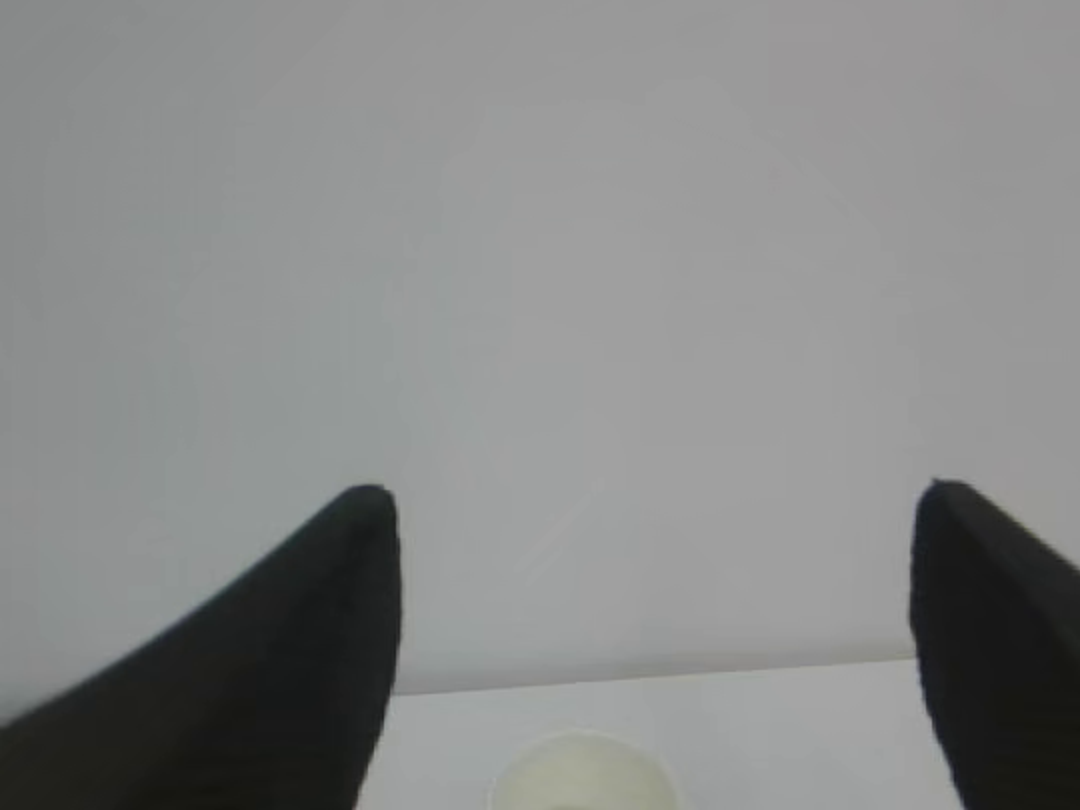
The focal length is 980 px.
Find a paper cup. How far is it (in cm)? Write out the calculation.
Location: (571, 771)
Edges: (505, 771), (665, 771)
Span in pixels = 665 - 505 = 160 px
Physical span: about 8.8 cm
Depth = focal length * physical span / span in pixels = 980 * 8.8 / 160 = 53.9 cm
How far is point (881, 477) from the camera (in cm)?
67.4
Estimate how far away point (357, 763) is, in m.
0.10
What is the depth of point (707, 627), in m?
0.69
